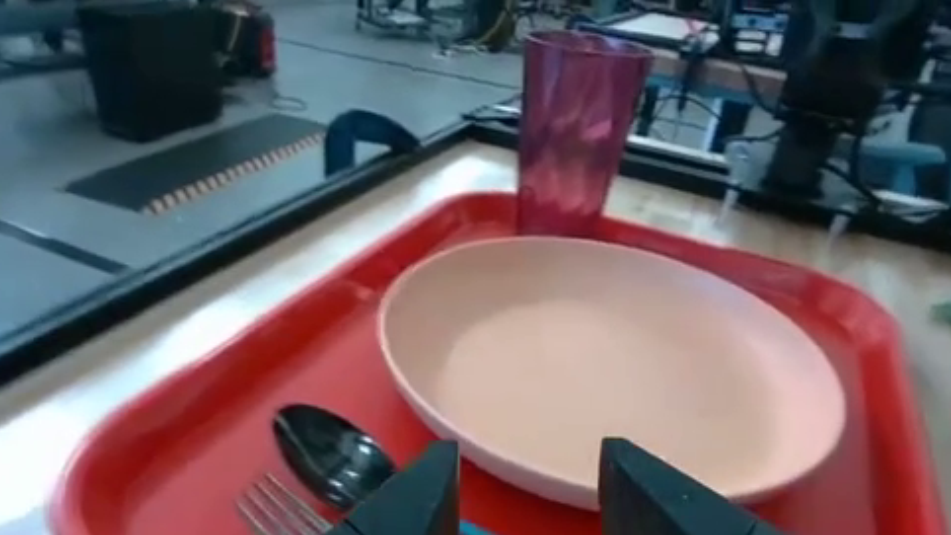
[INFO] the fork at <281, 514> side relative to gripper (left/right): left
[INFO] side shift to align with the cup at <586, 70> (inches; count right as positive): 2
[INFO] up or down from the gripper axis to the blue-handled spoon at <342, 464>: down
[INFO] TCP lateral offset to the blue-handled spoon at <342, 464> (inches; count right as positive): -3
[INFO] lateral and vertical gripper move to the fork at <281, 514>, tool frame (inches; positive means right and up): -4, -4
